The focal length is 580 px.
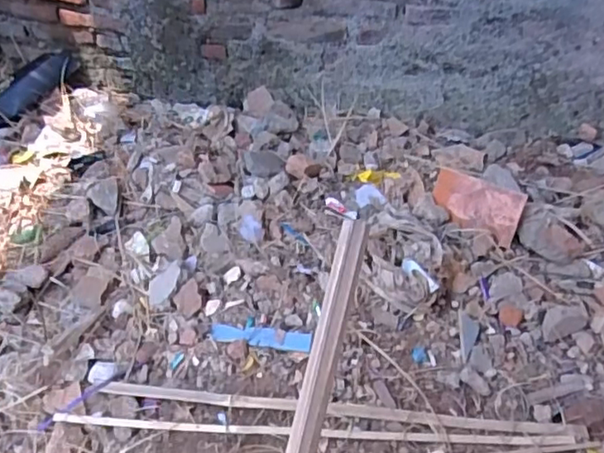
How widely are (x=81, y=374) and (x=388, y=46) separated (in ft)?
3.451

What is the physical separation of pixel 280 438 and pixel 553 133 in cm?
108.1

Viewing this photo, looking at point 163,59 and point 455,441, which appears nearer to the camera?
point 455,441

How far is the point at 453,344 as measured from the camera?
3.653ft

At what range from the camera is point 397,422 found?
3.290 ft

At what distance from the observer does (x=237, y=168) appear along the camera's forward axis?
56.26 inches

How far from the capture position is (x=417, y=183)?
1367mm

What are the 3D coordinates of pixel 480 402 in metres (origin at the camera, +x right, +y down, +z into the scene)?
(0.315, 0.311, 1.030)

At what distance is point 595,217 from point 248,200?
803 mm

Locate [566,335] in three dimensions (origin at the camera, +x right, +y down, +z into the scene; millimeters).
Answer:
(505, 208, 1113)

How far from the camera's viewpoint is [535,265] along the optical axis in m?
1.236

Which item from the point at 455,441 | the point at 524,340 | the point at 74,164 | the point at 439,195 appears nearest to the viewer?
the point at 455,441

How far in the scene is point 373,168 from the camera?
56.98 inches

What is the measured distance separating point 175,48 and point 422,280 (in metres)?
0.926

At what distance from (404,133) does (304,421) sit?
1327 mm

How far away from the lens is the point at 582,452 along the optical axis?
967mm

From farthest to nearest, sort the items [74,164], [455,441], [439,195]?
[74,164] > [439,195] > [455,441]

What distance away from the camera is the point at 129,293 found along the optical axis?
1.165m

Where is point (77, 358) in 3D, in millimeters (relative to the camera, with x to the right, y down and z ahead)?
(-403, 236, 1044)

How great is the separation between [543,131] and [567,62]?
7.56 inches

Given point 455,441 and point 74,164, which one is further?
point 74,164

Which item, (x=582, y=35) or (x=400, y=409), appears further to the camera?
(x=582, y=35)

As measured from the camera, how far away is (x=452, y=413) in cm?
102.5
